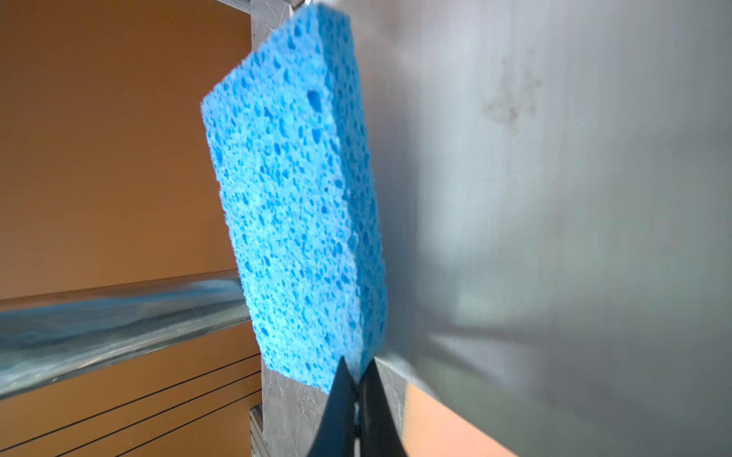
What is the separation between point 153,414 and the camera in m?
0.416

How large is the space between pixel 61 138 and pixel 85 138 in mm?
22

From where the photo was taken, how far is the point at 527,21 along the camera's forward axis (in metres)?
0.061

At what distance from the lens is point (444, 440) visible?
130 mm

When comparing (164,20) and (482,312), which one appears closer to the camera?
(482,312)

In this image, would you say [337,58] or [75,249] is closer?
[337,58]

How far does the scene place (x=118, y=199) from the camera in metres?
0.353

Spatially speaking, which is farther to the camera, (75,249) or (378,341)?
(75,249)

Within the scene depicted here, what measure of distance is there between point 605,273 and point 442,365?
54 mm

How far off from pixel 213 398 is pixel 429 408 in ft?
1.639

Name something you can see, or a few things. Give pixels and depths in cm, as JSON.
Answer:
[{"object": "blue sponge", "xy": [293, 205], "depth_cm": 8.4}]

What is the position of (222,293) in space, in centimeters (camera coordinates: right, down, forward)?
(-6.3, 3.1, 11.9)

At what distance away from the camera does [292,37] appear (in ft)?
0.216

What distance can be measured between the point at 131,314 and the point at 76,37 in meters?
0.426

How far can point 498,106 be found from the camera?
0.067 metres

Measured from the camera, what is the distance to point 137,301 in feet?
0.334

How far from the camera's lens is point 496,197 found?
69 millimetres

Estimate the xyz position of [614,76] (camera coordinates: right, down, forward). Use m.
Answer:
(0.051, -0.027, 0.051)
